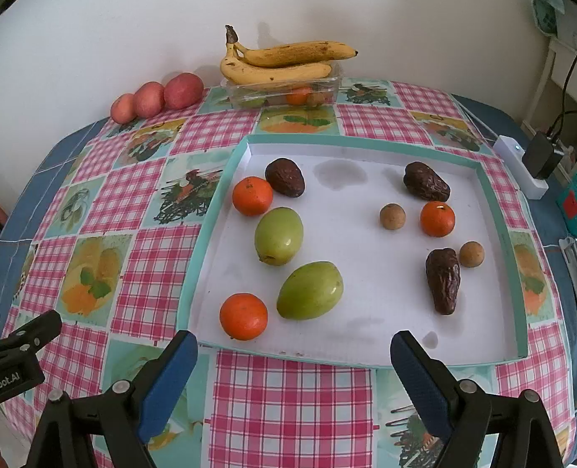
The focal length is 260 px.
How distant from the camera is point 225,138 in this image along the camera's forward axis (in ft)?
1.088

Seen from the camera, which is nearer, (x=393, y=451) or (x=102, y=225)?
(x=393, y=451)

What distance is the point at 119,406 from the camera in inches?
2.02

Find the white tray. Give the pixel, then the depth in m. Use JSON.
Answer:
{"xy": [498, 243], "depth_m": 0.200}

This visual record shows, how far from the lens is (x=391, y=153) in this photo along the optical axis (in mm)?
271

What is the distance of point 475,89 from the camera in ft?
1.299

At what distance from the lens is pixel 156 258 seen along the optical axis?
240 millimetres

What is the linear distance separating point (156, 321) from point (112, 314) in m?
0.060

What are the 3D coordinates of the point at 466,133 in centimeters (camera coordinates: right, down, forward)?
(29.1, -17.8, 32.9)

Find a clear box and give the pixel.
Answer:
(326, 86)

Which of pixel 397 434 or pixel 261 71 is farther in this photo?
pixel 261 71

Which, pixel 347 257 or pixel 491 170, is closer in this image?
pixel 347 257

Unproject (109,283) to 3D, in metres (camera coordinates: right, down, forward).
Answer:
(-0.197, 0.048, 0.229)

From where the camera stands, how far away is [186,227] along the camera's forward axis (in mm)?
258

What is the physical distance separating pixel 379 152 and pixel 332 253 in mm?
140

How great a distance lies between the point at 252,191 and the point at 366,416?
21.0cm

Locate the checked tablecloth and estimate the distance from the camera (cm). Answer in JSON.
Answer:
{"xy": [293, 419], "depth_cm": 15.0}

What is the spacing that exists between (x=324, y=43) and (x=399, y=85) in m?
0.190

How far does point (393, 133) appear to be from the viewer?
311 mm

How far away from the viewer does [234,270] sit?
0.221m
